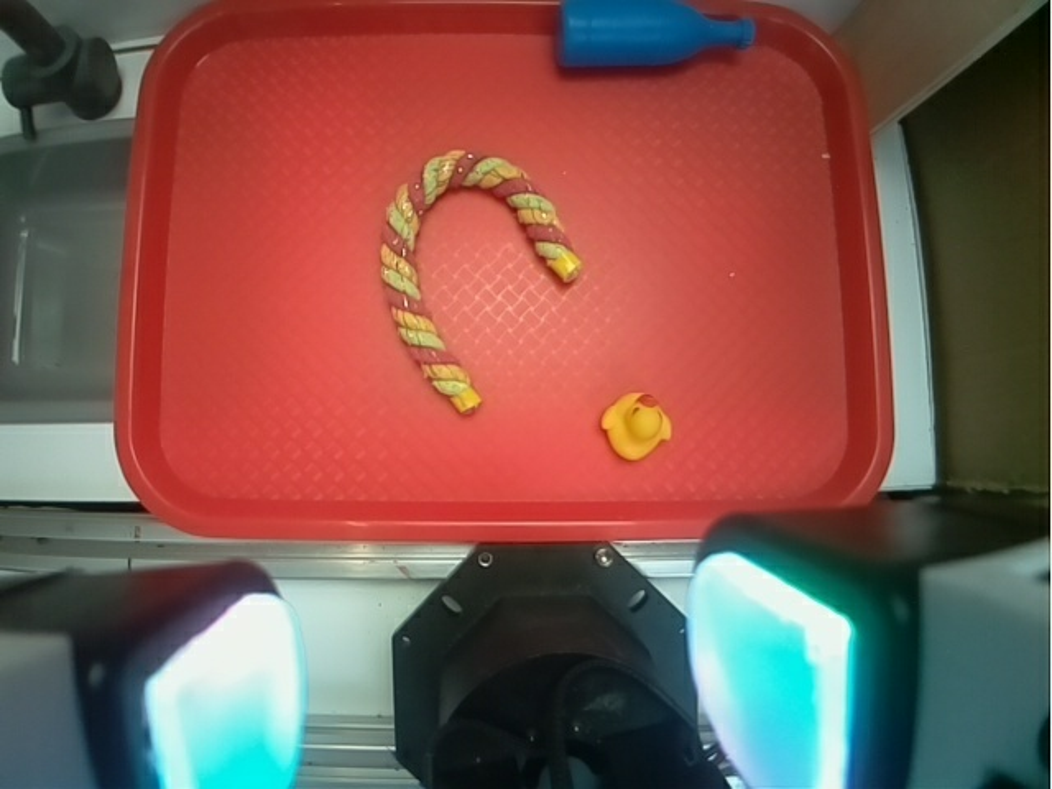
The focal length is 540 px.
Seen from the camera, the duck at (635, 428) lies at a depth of 27.1 cm.
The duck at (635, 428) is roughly 3.3 cm across.
